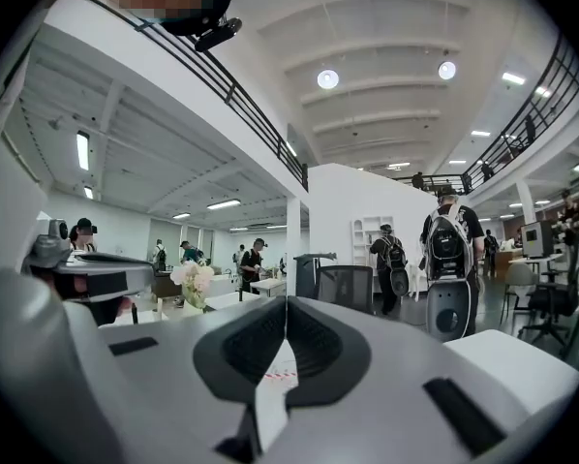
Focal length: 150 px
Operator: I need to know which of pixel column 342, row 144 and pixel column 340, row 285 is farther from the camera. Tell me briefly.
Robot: That's pixel column 342, row 144.
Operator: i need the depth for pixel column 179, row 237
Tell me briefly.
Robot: I'd say 6.1 metres.
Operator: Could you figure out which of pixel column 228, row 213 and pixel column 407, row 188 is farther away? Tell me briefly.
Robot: My answer is pixel column 228, row 213.
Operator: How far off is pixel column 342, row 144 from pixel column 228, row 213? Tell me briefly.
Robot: Somewhere around 6.2 metres.
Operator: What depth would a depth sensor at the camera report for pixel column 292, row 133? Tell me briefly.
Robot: I'd estimate 4.8 metres.
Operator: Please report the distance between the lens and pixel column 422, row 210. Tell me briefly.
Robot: Its depth is about 2.9 metres.
